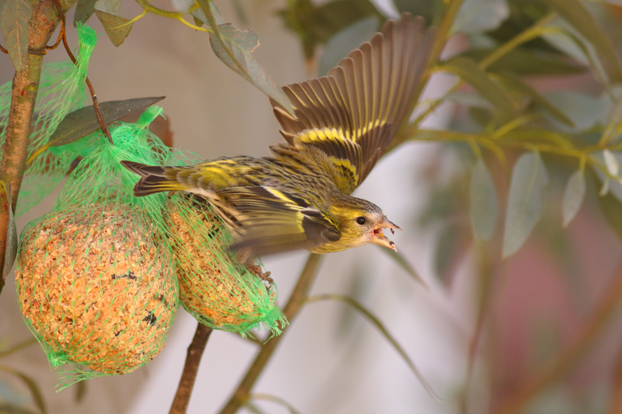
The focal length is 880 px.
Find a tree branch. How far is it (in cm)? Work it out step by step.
Location: (273, 342)
Endpoints: (229, 412), (319, 255)
Span in pixels = sqrt((319 - 229)**2 + (412 - 255)**2) = 181 px
True span ~ 9.0 cm
Depth = focal length * true span / span in pixels = 880 * 9.0 / 181 = 43.8 cm
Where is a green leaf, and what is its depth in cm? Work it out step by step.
Location: (382, 332)
Endpoints: (319, 294), (440, 398)
Span in pixels = sqrt((440 - 319)**2 + (398 - 294)**2) = 160 px
True span ~ 8.0 cm
Depth = focal length * true span / span in pixels = 880 * 8.0 / 160 = 44.0 cm
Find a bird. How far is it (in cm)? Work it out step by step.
Location: (314, 153)
Endpoints: (230, 227), (433, 41)
Span in pixels = sqrt((433 - 230)**2 + (227 - 41)**2) = 275 px
True span ~ 11.9 cm
Depth = focal length * true span / span in pixels = 880 * 11.9 / 275 = 38.1 cm
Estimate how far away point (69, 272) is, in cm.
31.0
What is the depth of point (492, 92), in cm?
41.2
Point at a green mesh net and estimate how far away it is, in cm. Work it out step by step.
Location: (121, 245)
Endpoints: (43, 74), (162, 347)
Span in pixels = sqrt((162 - 43)**2 + (347 - 74)**2) = 298 px
True span ~ 11.1 cm
Depth = focal length * true span / span in pixels = 880 * 11.1 / 298 = 32.8 cm
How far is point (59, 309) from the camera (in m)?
0.31
